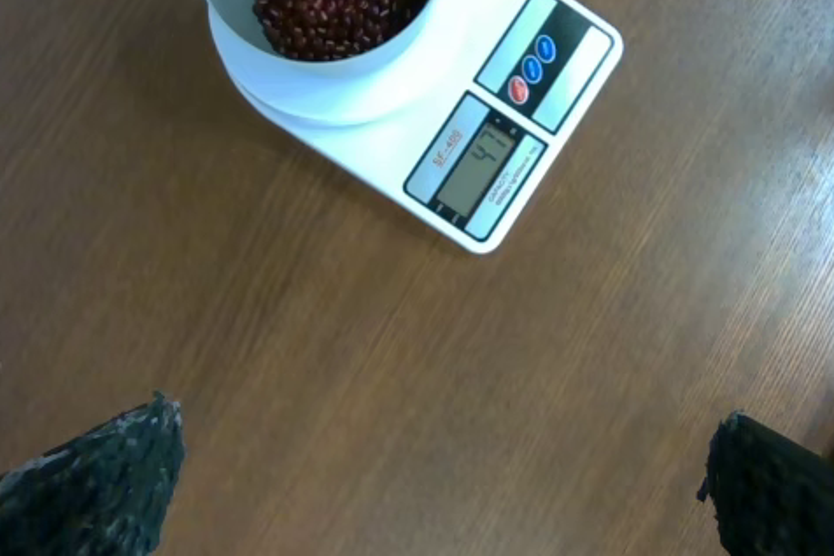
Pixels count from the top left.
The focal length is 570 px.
How far does the arm still need to advance before the fingertips are even with the display @ (472, 178)? Round it.
Answer:
About 23 centimeters, forward only.
Fingertips: closer than 12 centimeters to the scale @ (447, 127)? Reply YES or NO.
Answer:
NO
